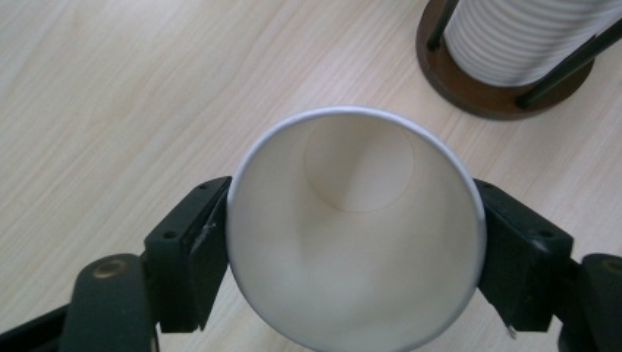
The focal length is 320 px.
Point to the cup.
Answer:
(355, 242)

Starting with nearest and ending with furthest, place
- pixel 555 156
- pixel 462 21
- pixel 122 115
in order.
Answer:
pixel 462 21, pixel 555 156, pixel 122 115

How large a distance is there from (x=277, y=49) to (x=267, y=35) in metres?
0.013

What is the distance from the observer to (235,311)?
0.188 m

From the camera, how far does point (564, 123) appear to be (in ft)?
0.657

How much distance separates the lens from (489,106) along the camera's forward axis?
19.4 centimetres

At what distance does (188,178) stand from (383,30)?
166 millimetres

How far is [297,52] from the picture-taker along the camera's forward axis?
22.0cm

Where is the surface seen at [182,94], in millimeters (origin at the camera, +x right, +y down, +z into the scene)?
(-88, -56, 218)

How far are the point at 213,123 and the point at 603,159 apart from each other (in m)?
0.247

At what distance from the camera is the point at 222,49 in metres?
0.224

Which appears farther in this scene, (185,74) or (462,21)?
(185,74)

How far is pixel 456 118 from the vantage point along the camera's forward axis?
204 mm

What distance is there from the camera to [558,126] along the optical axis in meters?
0.200

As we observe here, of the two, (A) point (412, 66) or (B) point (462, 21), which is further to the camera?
(A) point (412, 66)

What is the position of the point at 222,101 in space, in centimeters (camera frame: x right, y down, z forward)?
(-6.0, -5.0, 21.5)

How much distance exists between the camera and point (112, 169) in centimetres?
21.0
